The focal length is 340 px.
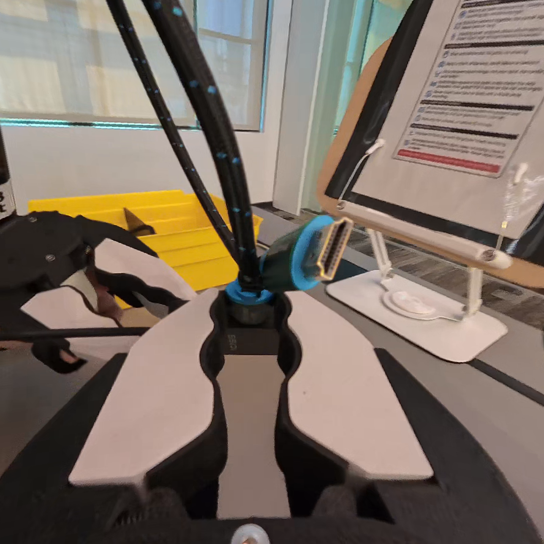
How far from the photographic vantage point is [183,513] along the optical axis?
0.05 meters

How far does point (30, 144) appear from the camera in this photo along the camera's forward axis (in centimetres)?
238.0

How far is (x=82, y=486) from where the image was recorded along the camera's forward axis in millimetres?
56

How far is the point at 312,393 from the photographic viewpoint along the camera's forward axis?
79 mm

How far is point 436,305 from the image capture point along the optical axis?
0.53 metres

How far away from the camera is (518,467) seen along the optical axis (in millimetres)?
287

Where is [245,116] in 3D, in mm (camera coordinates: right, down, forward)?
(-274, -1456, 3495)

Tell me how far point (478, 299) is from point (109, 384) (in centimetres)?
49.7

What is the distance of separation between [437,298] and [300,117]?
3.27 metres

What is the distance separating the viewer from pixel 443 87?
1.396ft

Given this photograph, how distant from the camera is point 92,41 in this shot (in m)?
2.48

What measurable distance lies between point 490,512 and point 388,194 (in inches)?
16.75

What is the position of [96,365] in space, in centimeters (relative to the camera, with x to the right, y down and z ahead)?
(-18.7, 10.2, 34.2)

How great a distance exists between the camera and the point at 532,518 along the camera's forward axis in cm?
24.7

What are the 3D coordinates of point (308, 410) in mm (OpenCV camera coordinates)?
(8, 32, 74)
